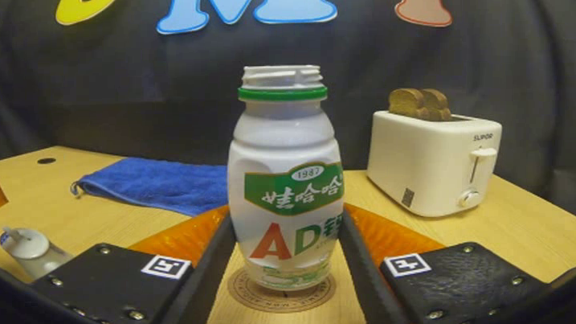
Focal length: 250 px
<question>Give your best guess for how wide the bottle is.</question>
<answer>0.055 m</answer>
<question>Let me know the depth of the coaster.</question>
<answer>0.145 m</answer>
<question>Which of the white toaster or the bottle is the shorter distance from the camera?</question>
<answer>the bottle</answer>
